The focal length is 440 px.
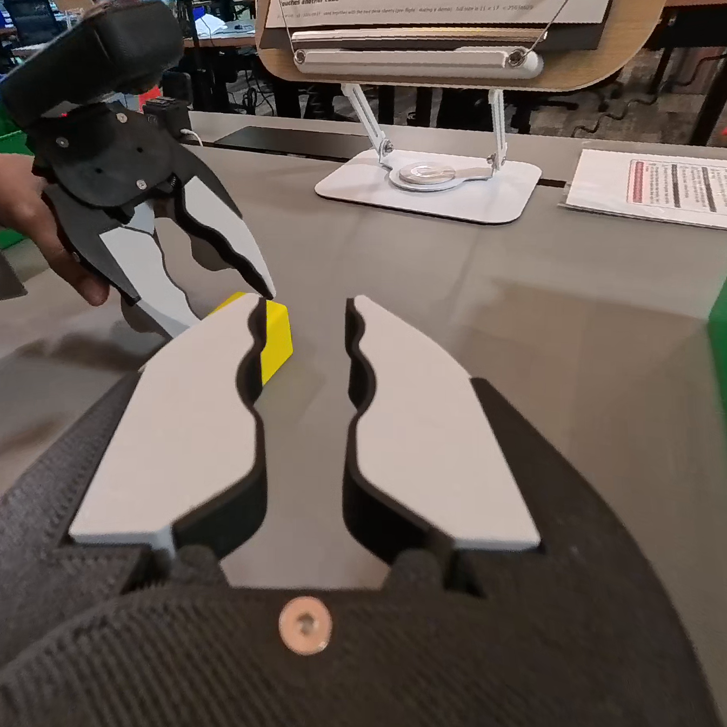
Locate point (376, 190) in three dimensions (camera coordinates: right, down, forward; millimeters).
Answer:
(9, -200, 483)

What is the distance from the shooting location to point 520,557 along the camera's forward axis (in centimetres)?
6.9

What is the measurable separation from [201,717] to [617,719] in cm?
4.2

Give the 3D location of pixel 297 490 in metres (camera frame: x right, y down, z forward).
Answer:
(-0.037, 0.062, 0.223)

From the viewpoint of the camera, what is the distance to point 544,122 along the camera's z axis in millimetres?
2874

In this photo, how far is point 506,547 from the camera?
70mm

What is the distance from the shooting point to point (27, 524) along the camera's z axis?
2.39 inches

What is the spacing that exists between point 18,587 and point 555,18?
0.398 m

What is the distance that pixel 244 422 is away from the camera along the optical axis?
8.2 centimetres

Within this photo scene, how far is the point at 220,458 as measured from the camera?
2.95 inches

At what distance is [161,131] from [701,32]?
1.760 m

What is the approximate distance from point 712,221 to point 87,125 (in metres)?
0.497

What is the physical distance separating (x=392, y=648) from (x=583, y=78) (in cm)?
38.7

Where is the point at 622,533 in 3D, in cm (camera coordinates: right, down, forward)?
(3.7, 2.5, 7.4)

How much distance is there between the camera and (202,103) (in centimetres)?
191.1

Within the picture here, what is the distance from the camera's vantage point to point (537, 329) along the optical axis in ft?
1.034

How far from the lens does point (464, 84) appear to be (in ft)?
1.140
